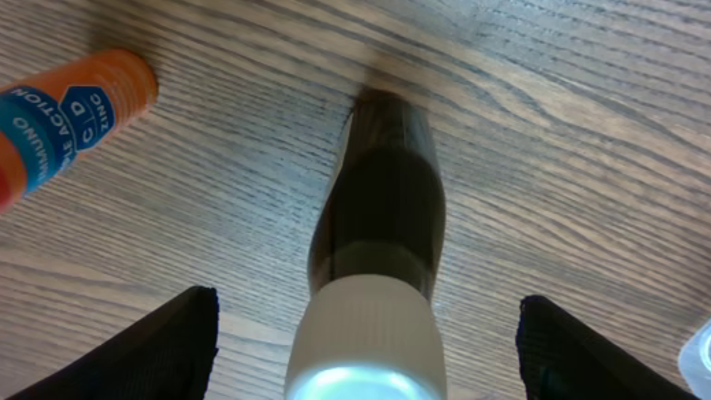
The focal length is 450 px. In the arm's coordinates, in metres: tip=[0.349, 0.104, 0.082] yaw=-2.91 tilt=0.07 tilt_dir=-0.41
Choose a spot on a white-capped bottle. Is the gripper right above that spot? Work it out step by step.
White-capped bottle: pixel (378, 251)
Spot straight below the gripper: (378, 150)
Error right in the picture ≈ 0.002 m
Error up in the picture ≈ 0.015 m (as if seen from straight overhead; perspective puts the point's pixel below the landing spot)
Picture right, in the arm's axes = (cos(yaw), sin(yaw)) = (cos(-2.91), sin(-2.91)) = (-0.973, -0.230)
Picture up, in the arm's axes = (-sin(yaw), cos(yaw)) = (0.230, -0.973)
Move = error right * picture right + error up * picture up = 0.002 * (-0.973, -0.230) + 0.015 * (0.230, -0.973) = (0.002, -0.015) m
Target = tip + move = (0.349, 0.104) + (0.002, -0.015) = (0.351, 0.089) m
Length of the move = sqrt(0.002^2 + (-0.015)^2) = 0.015 m
Lined up (within 0.02 m)? 0.015 < 0.02, so yes
